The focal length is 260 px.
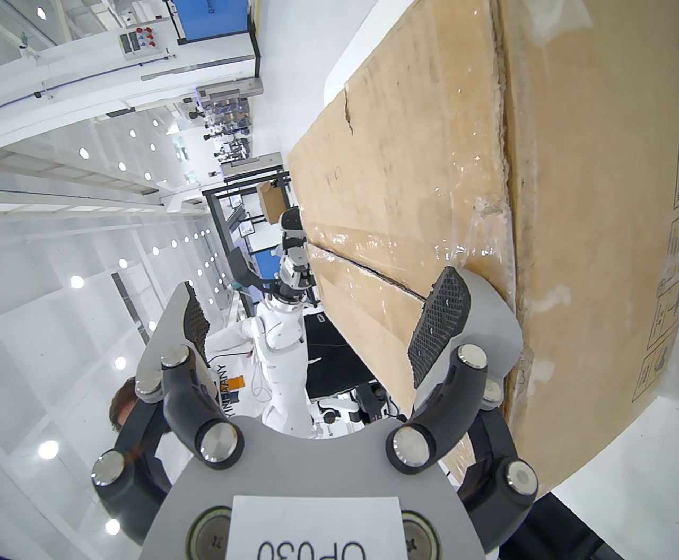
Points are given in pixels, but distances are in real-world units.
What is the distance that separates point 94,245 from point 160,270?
4.350 feet

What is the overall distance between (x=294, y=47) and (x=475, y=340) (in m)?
3.14

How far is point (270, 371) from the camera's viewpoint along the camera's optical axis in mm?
580

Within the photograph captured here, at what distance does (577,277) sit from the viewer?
79mm

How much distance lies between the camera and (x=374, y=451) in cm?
5.6

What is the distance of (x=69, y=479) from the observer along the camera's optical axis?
3.33 meters

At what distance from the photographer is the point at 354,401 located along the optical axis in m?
2.60

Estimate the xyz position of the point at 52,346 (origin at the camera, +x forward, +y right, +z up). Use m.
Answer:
(3.553, -4.072, -1.145)

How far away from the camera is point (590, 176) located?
6.9cm

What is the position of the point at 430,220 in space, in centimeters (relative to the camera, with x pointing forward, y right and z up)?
(10.7, 4.5, 2.1)

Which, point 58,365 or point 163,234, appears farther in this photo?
point 163,234

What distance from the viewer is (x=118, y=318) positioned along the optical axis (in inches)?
190.39

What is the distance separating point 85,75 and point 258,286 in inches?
168.19

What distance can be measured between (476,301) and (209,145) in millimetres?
6567

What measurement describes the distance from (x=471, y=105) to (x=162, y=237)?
6.89 meters

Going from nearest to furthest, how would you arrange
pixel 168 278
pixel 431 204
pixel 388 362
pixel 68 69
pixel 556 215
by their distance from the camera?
pixel 556 215 < pixel 431 204 < pixel 388 362 < pixel 68 69 < pixel 168 278

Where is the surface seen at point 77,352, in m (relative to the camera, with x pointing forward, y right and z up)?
(3.936, -4.031, -1.343)

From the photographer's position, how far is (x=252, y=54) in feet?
11.62

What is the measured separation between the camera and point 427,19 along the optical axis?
0.242 ft

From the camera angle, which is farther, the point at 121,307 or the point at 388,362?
the point at 121,307

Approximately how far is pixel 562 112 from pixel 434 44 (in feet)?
0.14

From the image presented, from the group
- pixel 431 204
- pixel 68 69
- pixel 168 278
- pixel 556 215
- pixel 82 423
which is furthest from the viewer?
pixel 168 278

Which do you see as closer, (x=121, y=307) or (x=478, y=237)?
(x=478, y=237)
